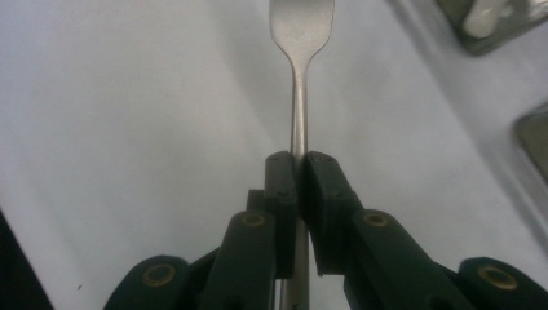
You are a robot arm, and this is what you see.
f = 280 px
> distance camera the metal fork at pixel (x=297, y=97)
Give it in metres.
0.09 m
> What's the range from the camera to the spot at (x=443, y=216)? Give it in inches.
6 in
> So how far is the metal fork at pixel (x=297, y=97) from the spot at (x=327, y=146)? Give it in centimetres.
7 cm
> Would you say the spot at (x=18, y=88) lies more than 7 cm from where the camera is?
Yes
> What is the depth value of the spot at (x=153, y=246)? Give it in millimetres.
149 mm
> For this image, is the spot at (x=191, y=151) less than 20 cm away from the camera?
Yes
